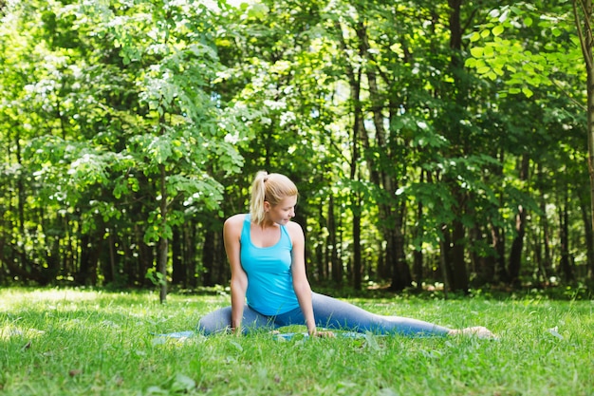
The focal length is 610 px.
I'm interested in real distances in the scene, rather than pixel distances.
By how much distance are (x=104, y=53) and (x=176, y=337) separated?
10.2 meters

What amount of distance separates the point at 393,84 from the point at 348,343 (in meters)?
11.8

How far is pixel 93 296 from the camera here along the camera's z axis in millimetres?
11820

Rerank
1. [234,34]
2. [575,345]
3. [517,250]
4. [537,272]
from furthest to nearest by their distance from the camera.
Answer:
[537,272], [517,250], [234,34], [575,345]

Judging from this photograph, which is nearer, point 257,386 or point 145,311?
point 257,386

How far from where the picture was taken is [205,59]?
31.1ft

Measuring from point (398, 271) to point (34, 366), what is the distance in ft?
55.4

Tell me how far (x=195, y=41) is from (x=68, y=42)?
365 inches

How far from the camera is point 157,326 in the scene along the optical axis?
5.28 m

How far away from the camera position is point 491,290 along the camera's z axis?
1917 centimetres

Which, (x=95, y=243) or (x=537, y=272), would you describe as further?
(x=537, y=272)

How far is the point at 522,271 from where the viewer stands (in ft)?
98.4

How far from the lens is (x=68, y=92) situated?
1185cm

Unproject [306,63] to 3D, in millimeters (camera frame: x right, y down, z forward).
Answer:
(242, -3267, 14711)

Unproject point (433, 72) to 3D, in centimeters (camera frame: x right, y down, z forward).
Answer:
(314, -289, 1399)

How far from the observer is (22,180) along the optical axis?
60.7ft

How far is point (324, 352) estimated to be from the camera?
3711mm

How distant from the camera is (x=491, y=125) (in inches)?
568

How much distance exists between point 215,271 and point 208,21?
57.2 ft

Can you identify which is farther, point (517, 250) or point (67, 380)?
point (517, 250)

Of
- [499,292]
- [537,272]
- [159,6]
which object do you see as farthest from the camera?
[537,272]

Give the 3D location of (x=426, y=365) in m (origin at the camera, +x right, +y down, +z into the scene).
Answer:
(0.71, 0.91, 3.31)

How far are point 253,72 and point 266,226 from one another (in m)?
9.19
